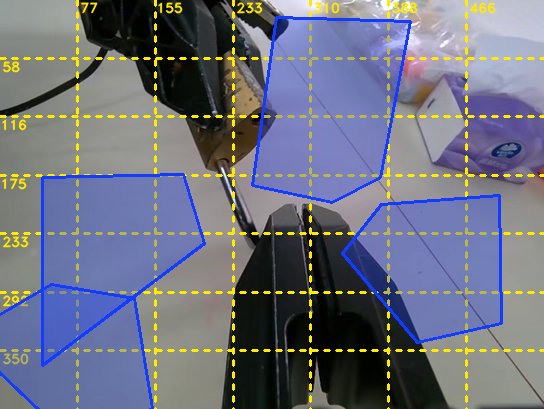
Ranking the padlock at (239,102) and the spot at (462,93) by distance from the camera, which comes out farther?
The spot at (462,93)

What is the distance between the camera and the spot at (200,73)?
9.3 cm

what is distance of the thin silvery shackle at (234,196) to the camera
11.1 cm

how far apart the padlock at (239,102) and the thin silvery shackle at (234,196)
3.0 cm

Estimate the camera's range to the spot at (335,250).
7.0 cm

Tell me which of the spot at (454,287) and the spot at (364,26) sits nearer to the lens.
The spot at (454,287)

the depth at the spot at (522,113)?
32.3 cm

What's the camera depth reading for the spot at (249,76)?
10.1 cm

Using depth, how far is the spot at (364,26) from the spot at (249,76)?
43.7 cm

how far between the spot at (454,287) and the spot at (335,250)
24.3 cm

